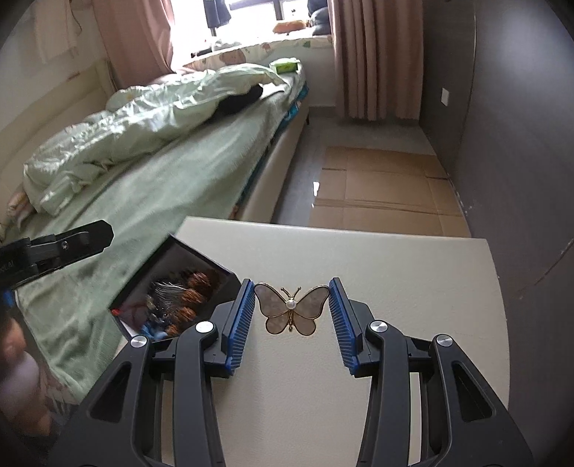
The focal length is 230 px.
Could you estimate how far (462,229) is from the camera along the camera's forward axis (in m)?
0.733

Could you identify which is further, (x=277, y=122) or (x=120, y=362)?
(x=277, y=122)

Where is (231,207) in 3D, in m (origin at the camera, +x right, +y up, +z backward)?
(-0.122, 0.057, -0.490)

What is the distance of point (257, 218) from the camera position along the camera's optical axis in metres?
0.668

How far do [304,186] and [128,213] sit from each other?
2.617 ft

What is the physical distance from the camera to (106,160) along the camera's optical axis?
0.578m

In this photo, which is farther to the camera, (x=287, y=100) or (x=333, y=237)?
(x=287, y=100)

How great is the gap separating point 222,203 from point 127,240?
0.677 feet

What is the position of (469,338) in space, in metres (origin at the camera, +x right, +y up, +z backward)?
(0.182, -0.107, -0.153)

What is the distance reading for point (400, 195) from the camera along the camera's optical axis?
2.999 feet

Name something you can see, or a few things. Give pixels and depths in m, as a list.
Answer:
- butterfly brooch [292,309]: 0.116 m
- pale table [401,286]: 0.212 m

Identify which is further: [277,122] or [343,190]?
[343,190]

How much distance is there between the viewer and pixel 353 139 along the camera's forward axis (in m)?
1.272

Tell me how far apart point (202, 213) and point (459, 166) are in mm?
1090

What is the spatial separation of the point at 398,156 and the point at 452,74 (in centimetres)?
58.9

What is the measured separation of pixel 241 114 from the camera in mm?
619

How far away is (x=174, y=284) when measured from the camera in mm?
229

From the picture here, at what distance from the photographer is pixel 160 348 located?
0.231 ft
